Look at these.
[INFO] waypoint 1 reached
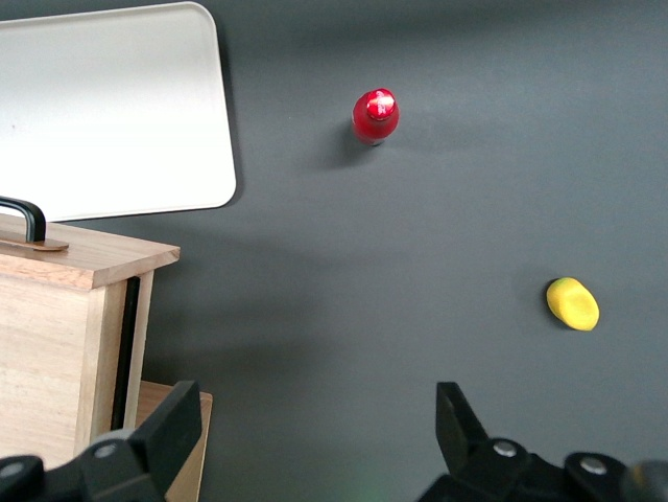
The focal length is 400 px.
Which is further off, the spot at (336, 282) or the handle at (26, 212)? the spot at (336, 282)
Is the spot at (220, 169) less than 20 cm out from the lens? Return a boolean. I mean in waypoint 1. false
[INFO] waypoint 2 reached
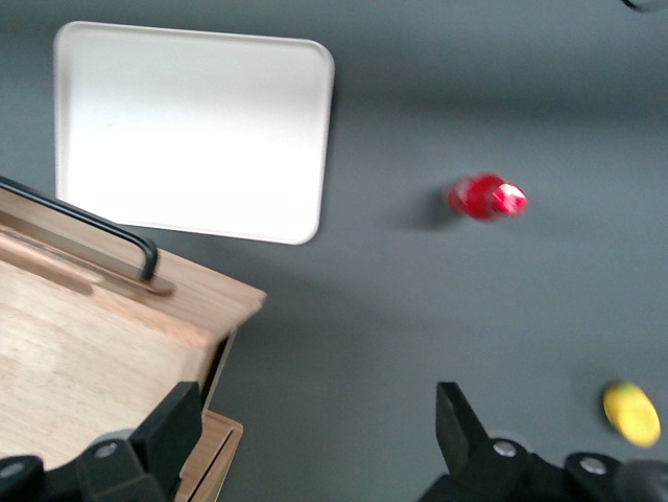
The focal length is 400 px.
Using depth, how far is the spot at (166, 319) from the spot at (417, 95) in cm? 42.6 cm
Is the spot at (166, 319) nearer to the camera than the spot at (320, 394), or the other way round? the spot at (166, 319)
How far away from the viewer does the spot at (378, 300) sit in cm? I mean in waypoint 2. 57.9 cm
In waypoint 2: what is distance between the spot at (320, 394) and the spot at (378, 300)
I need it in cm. 16.9 cm
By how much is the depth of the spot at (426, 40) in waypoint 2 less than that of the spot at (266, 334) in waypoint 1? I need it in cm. 8.9 cm
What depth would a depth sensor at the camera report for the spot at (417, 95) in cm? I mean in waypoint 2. 53.8 cm
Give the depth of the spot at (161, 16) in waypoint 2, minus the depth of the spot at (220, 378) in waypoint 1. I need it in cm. -8.5 cm
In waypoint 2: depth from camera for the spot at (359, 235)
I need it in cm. 56.8 cm
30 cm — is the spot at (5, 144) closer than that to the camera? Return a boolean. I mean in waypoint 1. false
